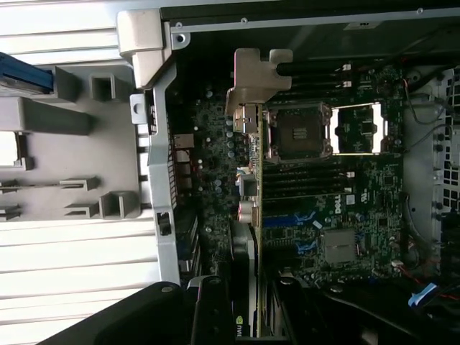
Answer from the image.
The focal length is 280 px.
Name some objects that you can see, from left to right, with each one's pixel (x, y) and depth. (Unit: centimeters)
1. blue plastic part: [11, 67], 27.1 cm
2. gray plastic tray: [108, 154], 38.6 cm
3. blue plastic part: [290, 221], 38.7 cm
4. blue plastic part: [301, 249], 38.5 cm
5. green motherboard: [332, 203], 38.8 cm
6. blue plastic part: [415, 299], 31.6 cm

